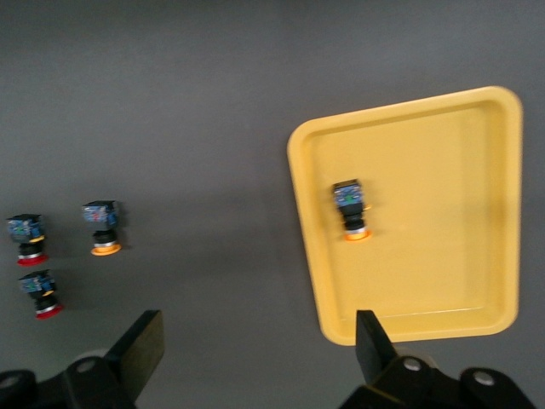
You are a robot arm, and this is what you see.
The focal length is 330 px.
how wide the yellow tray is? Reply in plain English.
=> It's about 11 inches across.
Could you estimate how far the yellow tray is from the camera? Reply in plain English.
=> Close to 17 inches.
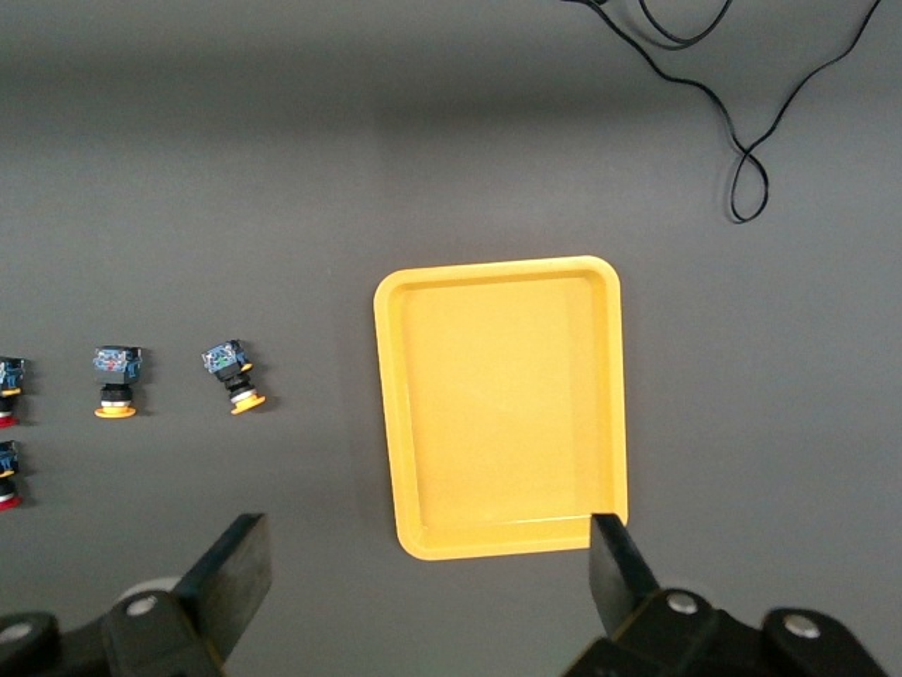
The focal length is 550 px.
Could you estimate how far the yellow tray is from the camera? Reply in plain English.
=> Close to 25 inches.
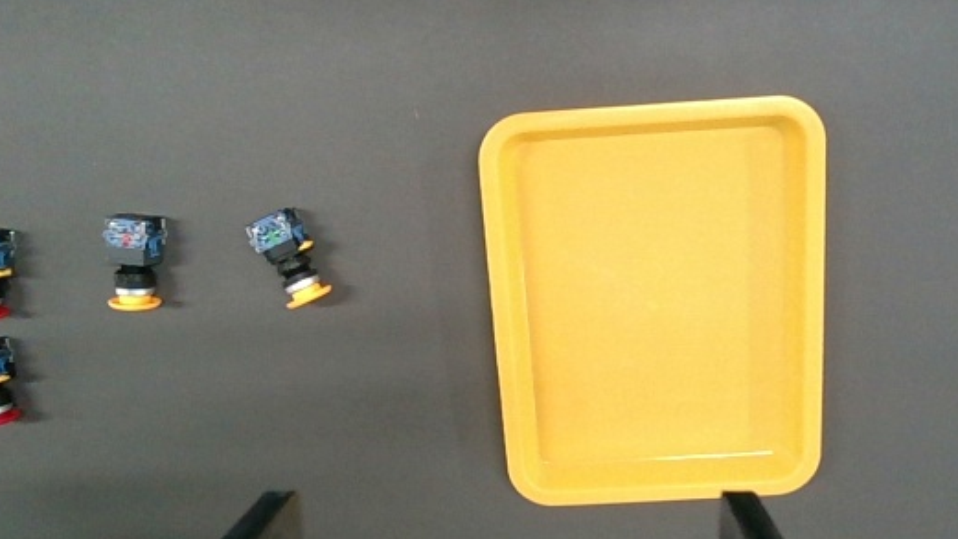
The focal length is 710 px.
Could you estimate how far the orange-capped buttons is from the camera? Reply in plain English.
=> Close to 23 inches.
